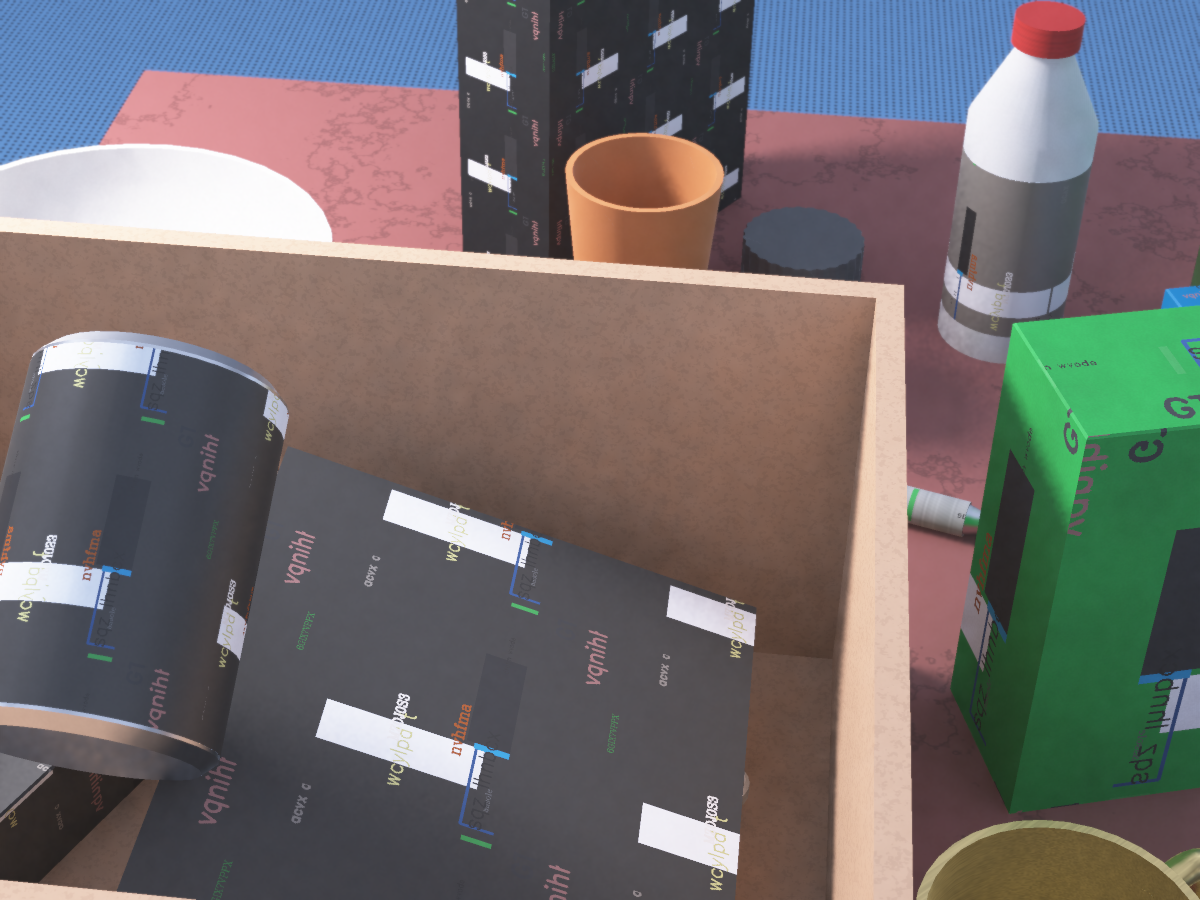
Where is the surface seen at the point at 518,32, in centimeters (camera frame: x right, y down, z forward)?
(-3.6, -18.3, 89.0)

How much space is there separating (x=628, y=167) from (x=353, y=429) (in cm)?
22.5

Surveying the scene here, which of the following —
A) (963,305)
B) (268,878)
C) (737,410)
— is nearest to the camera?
(268,878)

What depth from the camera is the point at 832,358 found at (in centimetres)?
70.2

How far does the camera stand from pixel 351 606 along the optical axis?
65.0 cm

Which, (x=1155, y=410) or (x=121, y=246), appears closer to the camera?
(x=1155, y=410)

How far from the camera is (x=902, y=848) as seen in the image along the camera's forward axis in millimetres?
492

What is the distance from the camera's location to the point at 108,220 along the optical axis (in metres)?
0.962

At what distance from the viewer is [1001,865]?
62.4 centimetres

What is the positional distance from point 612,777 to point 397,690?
0.072 meters

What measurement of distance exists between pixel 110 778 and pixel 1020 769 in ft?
1.048

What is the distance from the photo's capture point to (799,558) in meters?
0.758

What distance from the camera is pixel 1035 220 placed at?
0.906m

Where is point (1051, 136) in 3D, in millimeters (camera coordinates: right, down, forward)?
(197, -137, 884)

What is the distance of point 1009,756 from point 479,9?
0.405 metres

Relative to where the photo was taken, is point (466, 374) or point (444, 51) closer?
point (466, 374)

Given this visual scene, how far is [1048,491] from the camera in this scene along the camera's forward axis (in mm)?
660
